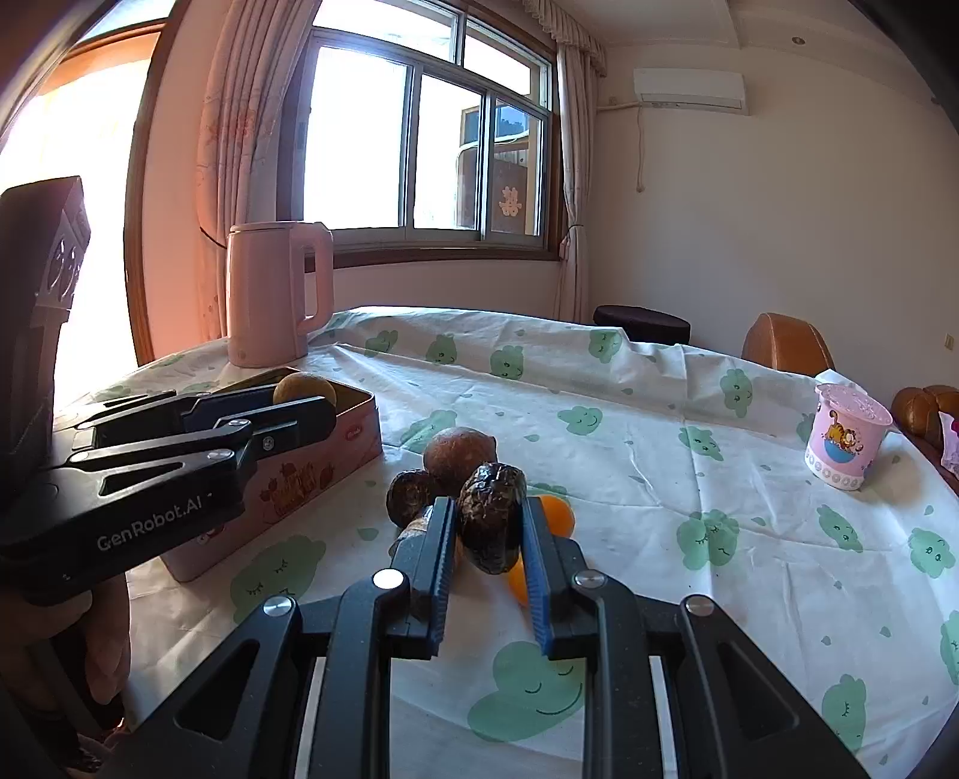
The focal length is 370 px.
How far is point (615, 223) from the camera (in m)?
2.206
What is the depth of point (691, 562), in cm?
18.1
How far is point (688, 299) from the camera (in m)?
2.072
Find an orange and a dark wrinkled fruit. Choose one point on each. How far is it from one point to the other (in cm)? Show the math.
Orange: at (561, 520), depth ≈ 18.8 cm
Dark wrinkled fruit: at (494, 493), depth ≈ 11.9 cm
Difference across the image ≈ 4.9 cm
Depth difference = 18.8 - 11.9 = 6.9 cm
Total distance = sqrt(difference across the image^2 + depth difference^2) = sqrt(4.9^2 + 6.9^2) = 8.5 cm
